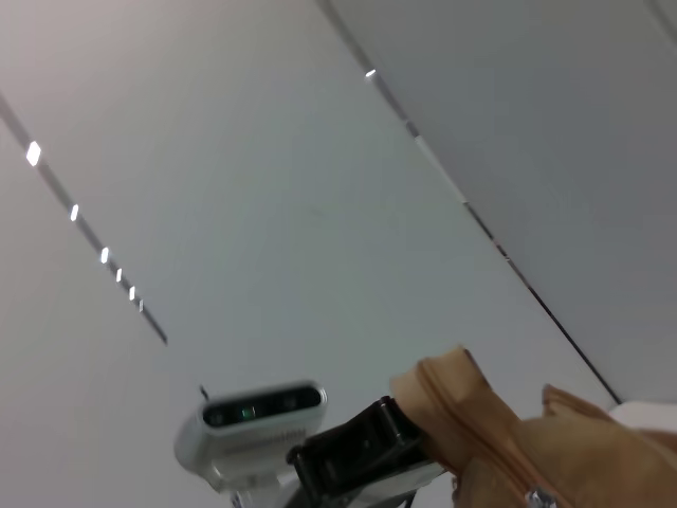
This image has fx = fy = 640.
Input: Assess if the surface at <130, 145> is at a larger distance from the camera than the surface at <530, 112>. Reply YES or NO.
Output: YES
Input: How far into the scene is the surface at <166, 274>, counting from the camera in centimetres?
Output: 77.8 centimetres or so.
Input: How far off is the surface at <530, 112> from the surface at <166, 274> in centimetres?
Output: About 45.5 centimetres apart.
Input: If I'm looking through this camera, how far away is the surface at <73, 442> in centimetres?
Output: It's 73.3 centimetres away.
